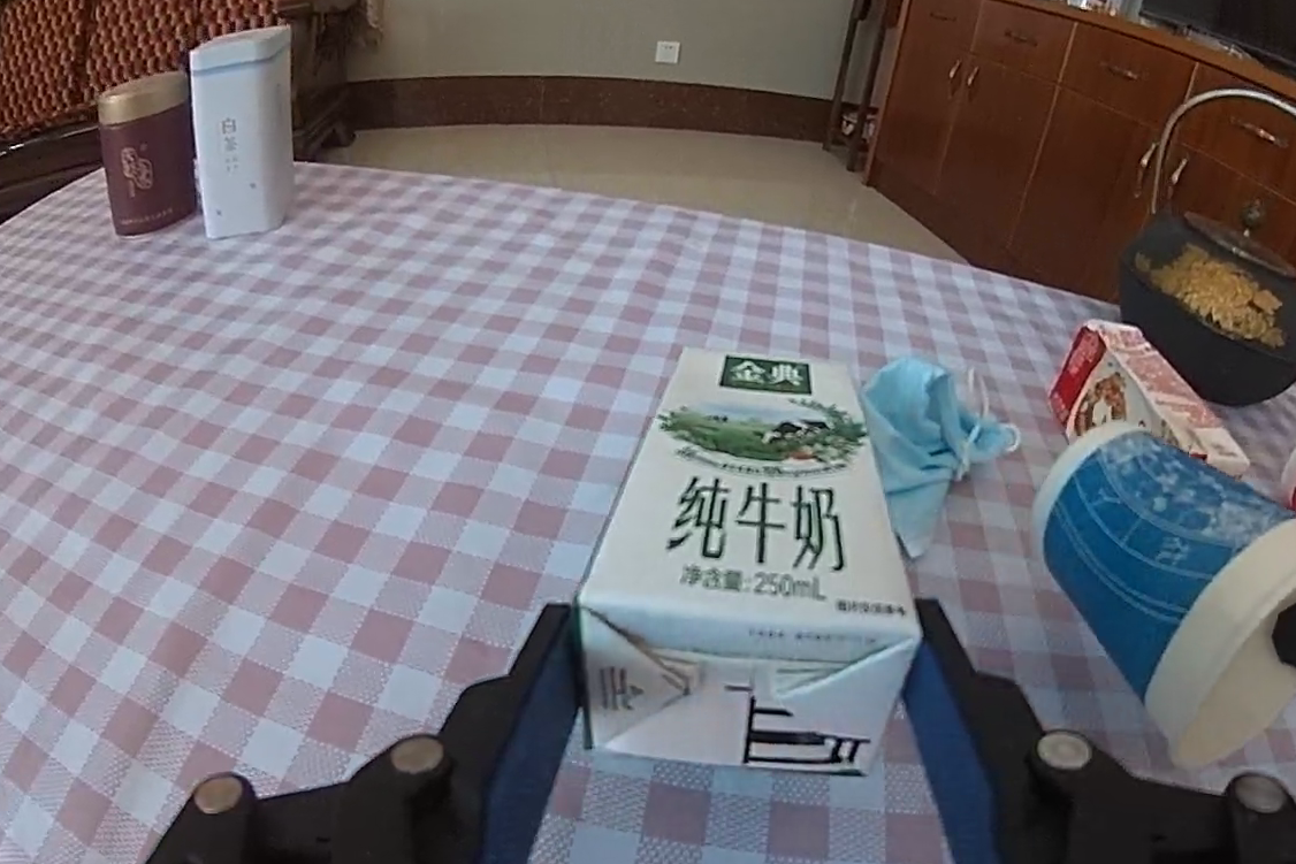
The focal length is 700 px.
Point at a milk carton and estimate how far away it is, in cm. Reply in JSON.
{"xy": [746, 617], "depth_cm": 10.5}
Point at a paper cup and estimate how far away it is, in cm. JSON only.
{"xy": [1181, 565], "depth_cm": 13.3}
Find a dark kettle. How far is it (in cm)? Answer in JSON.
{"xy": [1213, 299], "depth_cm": 32.6}
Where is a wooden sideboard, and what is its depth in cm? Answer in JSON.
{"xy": [1053, 196], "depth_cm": 147.4}
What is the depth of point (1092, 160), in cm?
133.8
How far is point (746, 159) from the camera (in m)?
2.288
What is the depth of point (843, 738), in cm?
11.3
